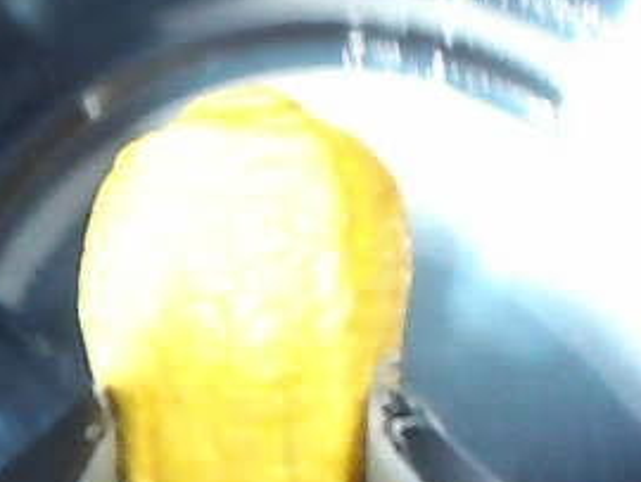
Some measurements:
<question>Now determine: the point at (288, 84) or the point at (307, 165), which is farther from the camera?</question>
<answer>point at (288, 84)</answer>
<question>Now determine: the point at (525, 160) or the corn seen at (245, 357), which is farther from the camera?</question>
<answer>point at (525, 160)</answer>
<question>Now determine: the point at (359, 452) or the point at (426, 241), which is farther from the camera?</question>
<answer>point at (426, 241)</answer>
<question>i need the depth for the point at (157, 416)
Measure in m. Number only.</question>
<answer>0.126</answer>
